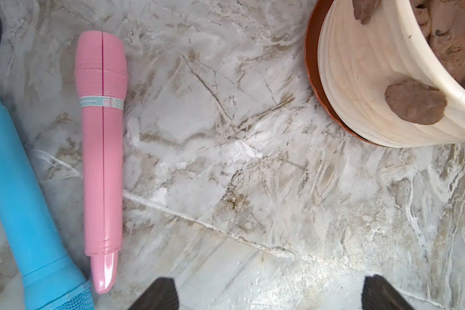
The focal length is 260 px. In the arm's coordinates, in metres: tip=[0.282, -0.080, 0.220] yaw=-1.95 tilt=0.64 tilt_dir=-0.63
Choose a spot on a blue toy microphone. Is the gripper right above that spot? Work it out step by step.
Blue toy microphone: pixel (58, 300)
Going straight down, the gripper lands at: (238, 217)
Gap right in the picture ~ -0.155 m
Gap up in the picture ~ -0.057 m
Picture right, in the arm's axes = (cos(yaw), sin(yaw)) = (cos(-1.95), sin(-1.95)) = (-0.370, -0.929)
Picture up, in the arm's axes = (-sin(yaw), cos(yaw)) = (0.929, -0.370)
Move = gap right * picture right + gap up * picture up = -0.155 * (-0.370, -0.929) + (-0.057) * (0.929, -0.370) = (0.004, 0.165) m
Goal = tip + move = (0.282, -0.080) + (0.004, 0.165) = (0.286, 0.085) m
Distance to move = sqrt(0.004**2 + 0.165**2) = 0.165 m
Lined up (within 0.02 m)? 0.165 >= 0.02, so no
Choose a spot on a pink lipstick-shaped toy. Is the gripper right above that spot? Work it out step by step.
Pink lipstick-shaped toy: pixel (100, 55)
Going straight down, the gripper lands at: (238, 217)
Gap right in the picture ~ -0.136 m
Gap up in the picture ~ 0.148 m
Picture right, in the arm's axes = (cos(yaw), sin(yaw)) = (cos(-1.95), sin(-1.95)) = (-0.370, -0.929)
Picture up, in the arm's axes = (-sin(yaw), cos(yaw)) = (0.929, -0.370)
Move = gap right * picture right + gap up * picture up = -0.136 * (-0.370, -0.929) + 0.148 * (0.929, -0.370) = (0.188, 0.072) m
Goal = tip + move = (0.282, -0.080) + (0.188, 0.072) = (0.470, -0.008) m
Distance to move = sqrt(0.188**2 + 0.072**2) = 0.201 m
Lined up (within 0.02 m)? 0.201 >= 0.02, so no
